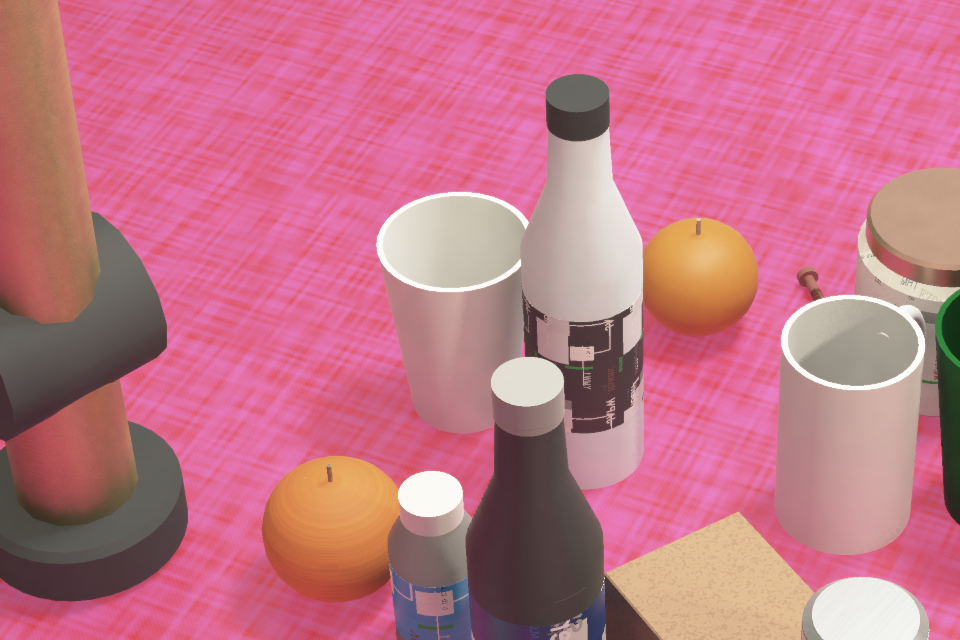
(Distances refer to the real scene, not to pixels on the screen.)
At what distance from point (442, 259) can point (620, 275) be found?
0.149 metres

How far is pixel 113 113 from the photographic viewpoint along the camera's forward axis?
5.314 feet

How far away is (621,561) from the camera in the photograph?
4.323 feet

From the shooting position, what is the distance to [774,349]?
4.694 ft

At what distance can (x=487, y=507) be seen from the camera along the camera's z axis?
3.671ft

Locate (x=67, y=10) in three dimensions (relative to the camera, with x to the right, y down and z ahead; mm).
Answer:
(-267, -201, 1706)

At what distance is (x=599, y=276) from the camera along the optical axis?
1265mm

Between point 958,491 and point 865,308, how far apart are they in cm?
10.5

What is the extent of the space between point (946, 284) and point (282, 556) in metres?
0.359

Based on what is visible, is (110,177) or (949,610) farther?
(110,177)

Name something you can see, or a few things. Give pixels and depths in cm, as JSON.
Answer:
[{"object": "bottle", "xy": [430, 560], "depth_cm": 122.2}, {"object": "bolt", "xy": [810, 281], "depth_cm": 145.9}]

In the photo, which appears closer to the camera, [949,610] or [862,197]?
[949,610]

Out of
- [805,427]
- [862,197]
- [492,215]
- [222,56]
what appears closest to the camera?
[805,427]

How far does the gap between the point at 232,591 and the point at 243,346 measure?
0.602 feet

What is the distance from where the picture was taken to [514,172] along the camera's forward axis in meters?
1.558

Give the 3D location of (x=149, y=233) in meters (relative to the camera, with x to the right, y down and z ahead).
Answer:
(-0.192, -0.050, 1.530)

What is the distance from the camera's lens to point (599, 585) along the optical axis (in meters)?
1.143

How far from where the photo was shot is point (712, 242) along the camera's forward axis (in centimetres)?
140.8
